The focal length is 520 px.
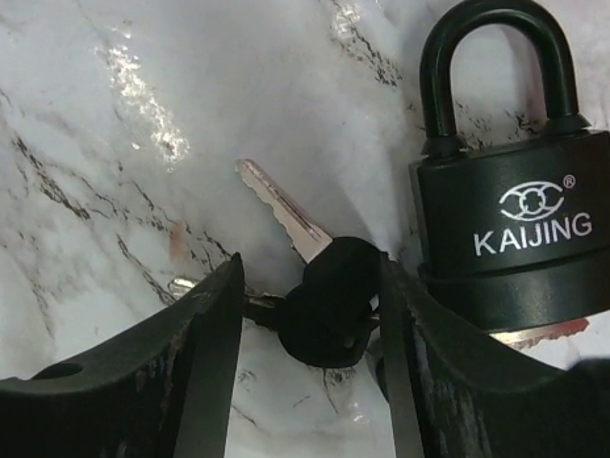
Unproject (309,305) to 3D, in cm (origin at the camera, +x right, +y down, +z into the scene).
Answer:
(0.1, 2.3, 15.4)

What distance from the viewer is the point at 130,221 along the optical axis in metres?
0.159

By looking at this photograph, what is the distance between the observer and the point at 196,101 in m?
0.150

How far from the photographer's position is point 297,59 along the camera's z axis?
0.482 feet

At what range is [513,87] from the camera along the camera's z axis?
0.483 feet

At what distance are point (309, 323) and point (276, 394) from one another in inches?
1.27

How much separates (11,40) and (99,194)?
0.049 meters

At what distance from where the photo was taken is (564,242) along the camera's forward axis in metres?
0.131

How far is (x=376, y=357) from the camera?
6.63 inches

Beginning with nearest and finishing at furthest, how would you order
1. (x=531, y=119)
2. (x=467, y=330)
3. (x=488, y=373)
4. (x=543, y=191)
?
1. (x=488, y=373)
2. (x=467, y=330)
3. (x=543, y=191)
4. (x=531, y=119)

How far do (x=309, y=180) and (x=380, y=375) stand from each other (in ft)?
0.215

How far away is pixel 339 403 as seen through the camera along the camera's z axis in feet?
0.567

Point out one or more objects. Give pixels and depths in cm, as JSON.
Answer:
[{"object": "black padlock", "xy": [518, 216], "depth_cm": 12.9}]

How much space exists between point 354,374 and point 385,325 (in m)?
0.043

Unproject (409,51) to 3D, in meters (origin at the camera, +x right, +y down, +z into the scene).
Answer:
(0.030, -0.051, 0.145)

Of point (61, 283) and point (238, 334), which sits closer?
point (238, 334)

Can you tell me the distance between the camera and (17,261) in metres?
0.163

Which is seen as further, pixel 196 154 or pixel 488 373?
pixel 196 154
